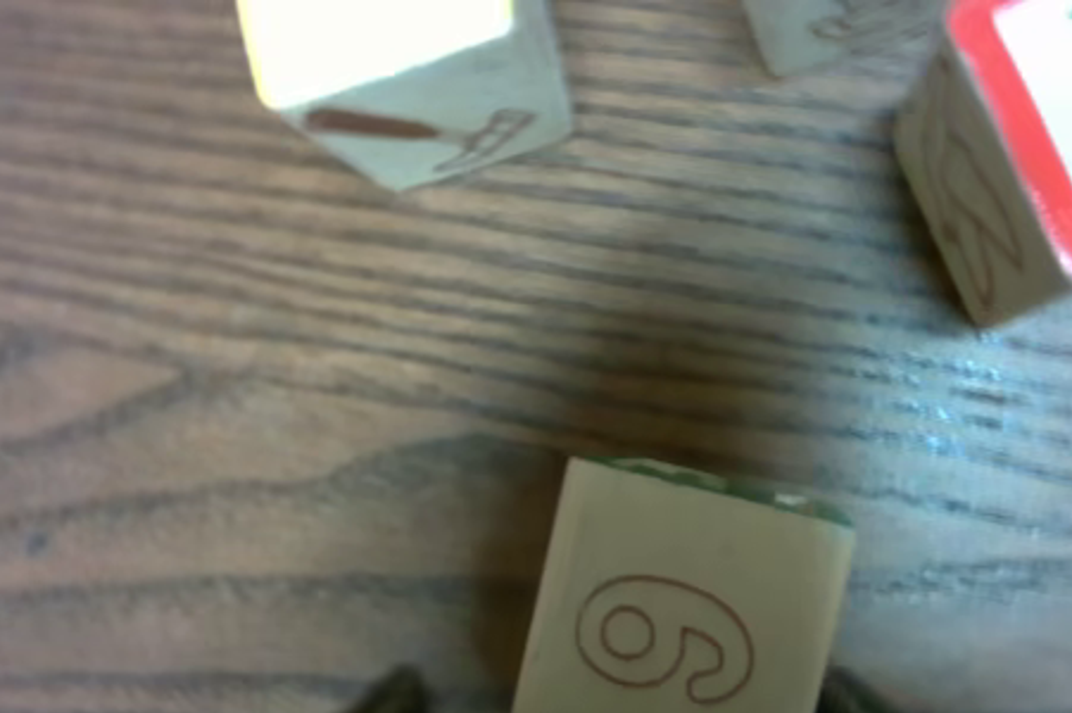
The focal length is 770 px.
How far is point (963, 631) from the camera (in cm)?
9.9
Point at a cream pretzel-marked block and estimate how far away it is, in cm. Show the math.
Position in the image: (419, 81)
Endpoints: (260, 95), (566, 95)
Size in the image = 566 − 260 = 306 px
True size ≈ 3.6 cm
Depth = focal length × true size ÷ size in the image = 770 × 3.6 ÷ 306 = 9.1 cm
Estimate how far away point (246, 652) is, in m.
0.116
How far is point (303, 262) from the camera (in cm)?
11.6
